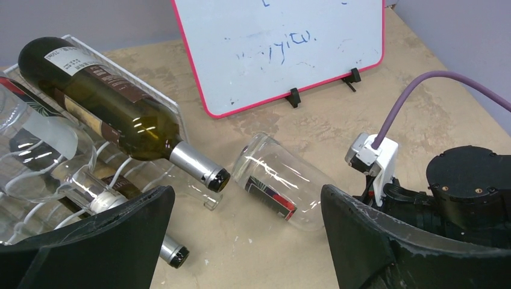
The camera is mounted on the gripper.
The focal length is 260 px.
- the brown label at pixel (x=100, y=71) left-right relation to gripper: left
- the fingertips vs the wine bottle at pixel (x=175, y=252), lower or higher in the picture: higher
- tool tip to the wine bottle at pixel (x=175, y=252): 24.0 centimetres
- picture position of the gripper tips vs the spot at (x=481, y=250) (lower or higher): higher
